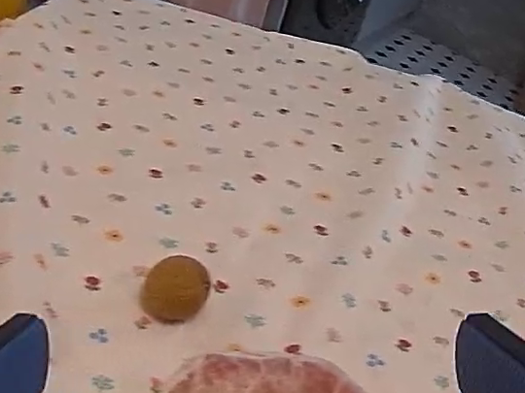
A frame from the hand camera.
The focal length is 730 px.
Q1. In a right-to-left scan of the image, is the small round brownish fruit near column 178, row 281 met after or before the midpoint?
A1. after

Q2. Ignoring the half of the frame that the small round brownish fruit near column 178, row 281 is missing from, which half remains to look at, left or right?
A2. left

